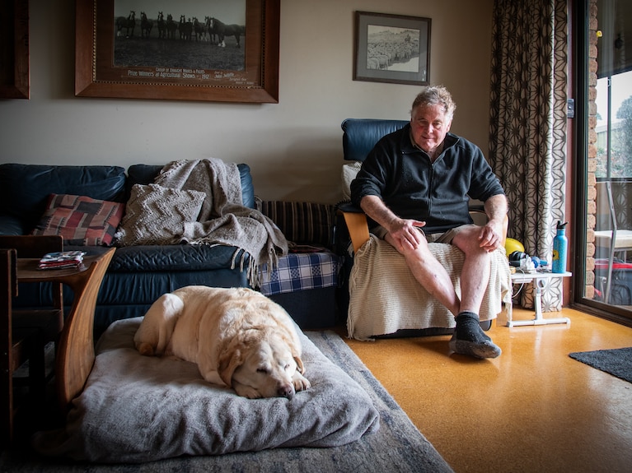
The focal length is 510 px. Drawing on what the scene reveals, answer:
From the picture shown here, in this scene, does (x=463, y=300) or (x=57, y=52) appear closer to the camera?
(x=463, y=300)

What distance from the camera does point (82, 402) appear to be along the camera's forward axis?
4.79 feet

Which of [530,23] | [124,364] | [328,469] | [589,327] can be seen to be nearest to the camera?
[328,469]

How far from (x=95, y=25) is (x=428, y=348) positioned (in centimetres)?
292

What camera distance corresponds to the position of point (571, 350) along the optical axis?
247cm

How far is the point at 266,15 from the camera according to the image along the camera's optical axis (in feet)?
11.5

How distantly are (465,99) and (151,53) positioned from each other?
2.33 meters

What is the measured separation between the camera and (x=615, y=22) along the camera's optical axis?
3.17m

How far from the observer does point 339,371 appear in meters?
1.76

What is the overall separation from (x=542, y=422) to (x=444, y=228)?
128 cm

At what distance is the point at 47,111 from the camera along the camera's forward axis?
3.40 meters

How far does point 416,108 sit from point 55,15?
2.47 meters

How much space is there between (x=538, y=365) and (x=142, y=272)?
6.22 ft

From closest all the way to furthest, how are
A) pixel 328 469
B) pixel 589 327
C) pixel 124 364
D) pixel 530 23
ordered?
1. pixel 328 469
2. pixel 124 364
3. pixel 589 327
4. pixel 530 23

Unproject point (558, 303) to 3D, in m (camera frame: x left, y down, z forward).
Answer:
(-1.58, 0.44, 3.29)

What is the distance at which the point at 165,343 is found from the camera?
1925mm

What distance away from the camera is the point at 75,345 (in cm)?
158

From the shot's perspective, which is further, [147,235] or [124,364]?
[147,235]

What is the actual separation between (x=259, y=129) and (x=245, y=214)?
91cm

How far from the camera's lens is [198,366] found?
1.75m

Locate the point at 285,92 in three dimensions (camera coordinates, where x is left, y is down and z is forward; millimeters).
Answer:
(219, -1040, 3651)

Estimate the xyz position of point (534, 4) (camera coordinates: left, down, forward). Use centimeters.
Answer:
(-146, -155, 337)

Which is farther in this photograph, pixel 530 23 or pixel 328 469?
pixel 530 23
